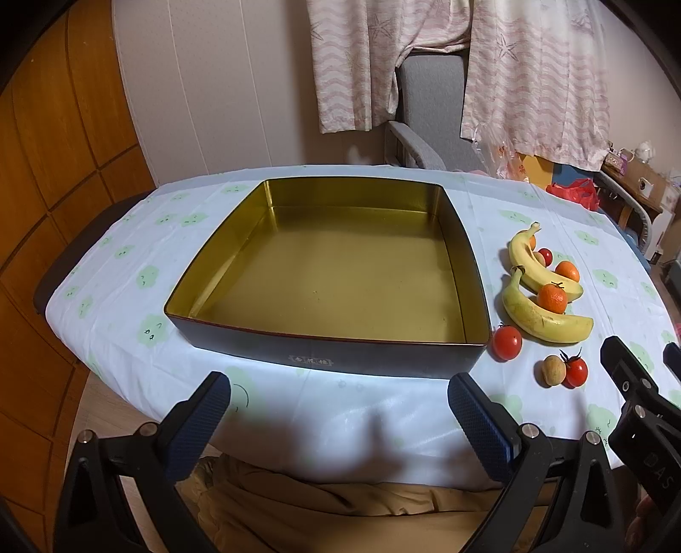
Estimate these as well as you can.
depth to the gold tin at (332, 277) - 28.8 cm
